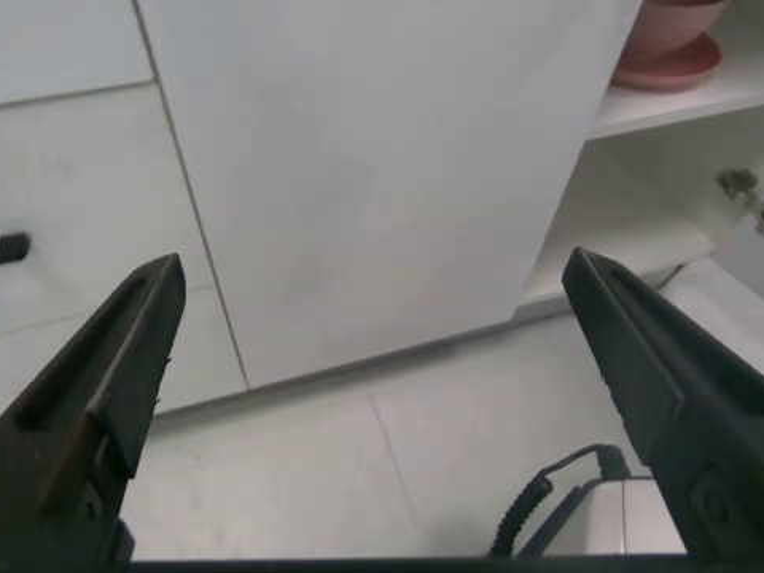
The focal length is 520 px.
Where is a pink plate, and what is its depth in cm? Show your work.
Pixel: (682, 69)
Opposite edges: (617, 84), (719, 53)
Apparent span = √((719 - 617)² + (84 - 53)²) = 107 px
Real span ≈ 12.3 cm
Distance from the camera = focal length × real span / apparent span = 520 × 12.3 / 107 = 59.8 cm
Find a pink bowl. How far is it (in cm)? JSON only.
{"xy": [656, 29], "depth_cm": 55.6}
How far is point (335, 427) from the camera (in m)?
0.741
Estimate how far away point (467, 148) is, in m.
0.466
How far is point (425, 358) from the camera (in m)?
0.811
